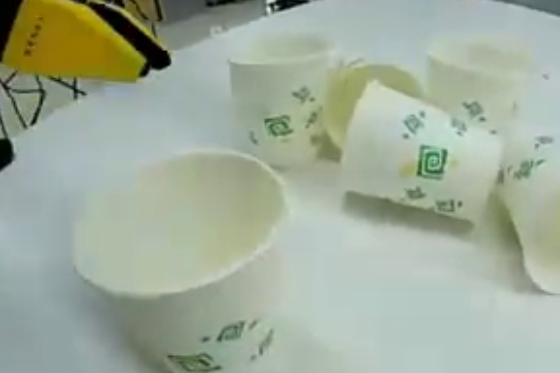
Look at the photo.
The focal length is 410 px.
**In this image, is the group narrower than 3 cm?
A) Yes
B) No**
B

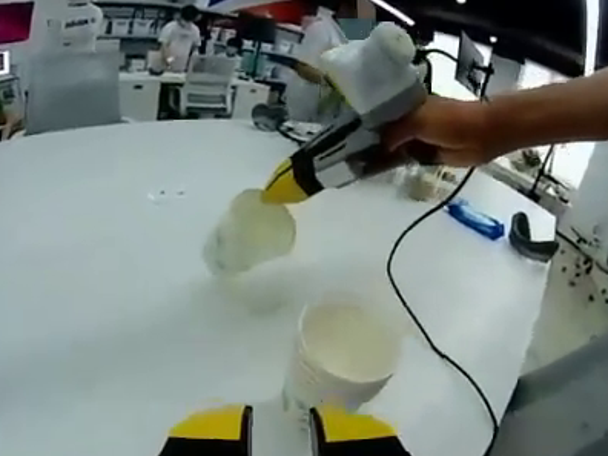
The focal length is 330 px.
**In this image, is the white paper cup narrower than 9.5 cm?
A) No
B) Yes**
B

